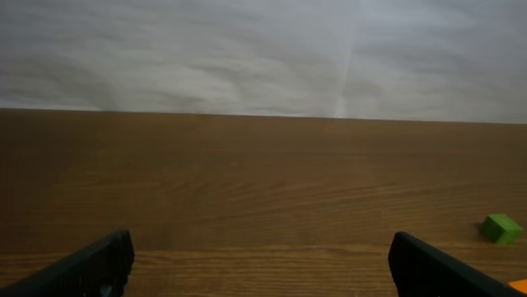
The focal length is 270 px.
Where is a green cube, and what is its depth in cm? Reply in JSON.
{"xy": [502, 229], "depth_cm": 33.1}
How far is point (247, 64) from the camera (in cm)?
58.8
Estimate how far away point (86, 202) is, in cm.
35.5
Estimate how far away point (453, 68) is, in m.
0.624
